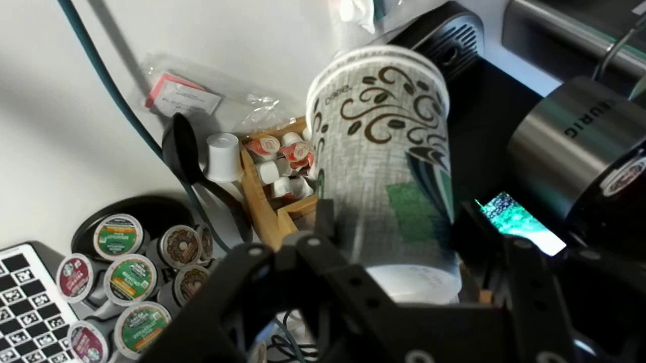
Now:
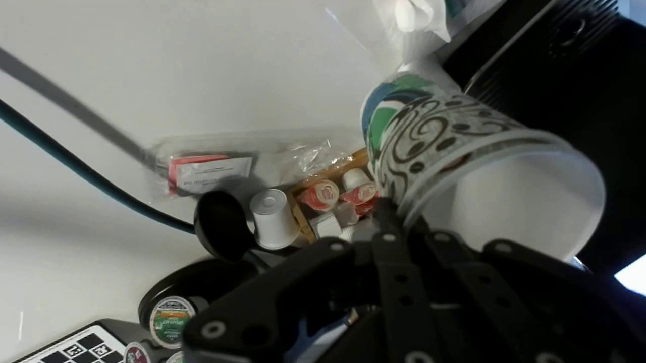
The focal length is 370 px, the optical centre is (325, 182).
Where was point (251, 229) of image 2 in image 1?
[201, 167]
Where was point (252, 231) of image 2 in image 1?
[202, 169]
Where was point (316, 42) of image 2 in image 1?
[285, 14]
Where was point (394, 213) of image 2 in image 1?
on the gripper
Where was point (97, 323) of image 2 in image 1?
[28, 243]
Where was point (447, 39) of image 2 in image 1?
[372, 34]
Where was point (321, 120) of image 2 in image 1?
[275, 80]
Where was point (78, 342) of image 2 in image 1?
[3, 261]
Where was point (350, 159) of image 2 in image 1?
[292, 122]
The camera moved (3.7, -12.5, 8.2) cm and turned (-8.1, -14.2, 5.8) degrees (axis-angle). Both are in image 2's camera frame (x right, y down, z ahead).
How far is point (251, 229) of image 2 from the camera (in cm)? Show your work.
Same point in image 1: (201, 167)
Lens distortion: small
Without the rotation = (201, 167) rotated by (8.1, 14.2, -5.8) degrees = (293, 124)
Disparity in y = 124 - 229 = -105 px
Pixels from centre = 124 - 182 = -58 px
Depth = (focal length × move down - pixels from centre × move ahead) / disparity = (370 × (-12.5) - (-58) × 8.2) / (-105) = (-4625 - (-475.6)) / (-105) = -4149.4 / (-105) = 39.5 cm
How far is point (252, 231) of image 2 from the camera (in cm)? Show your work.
Same point in image 1: (202, 169)
Lens distortion: small
Without the rotation = (202, 169) rotated by (8.1, 14.2, -5.8) degrees = (294, 125)
Disparity in y = 125 - 231 = -106 px
Pixels from centre = 125 - 182 = -57 px
Depth = (focal length × move down - pixels from centre × move ahead) / disparity = (370 × (-12.5) - (-57) × 8.2) / (-106) = (-4625 - (-467.4)) / (-106) = -4157.6 / (-106) = 39.2 cm
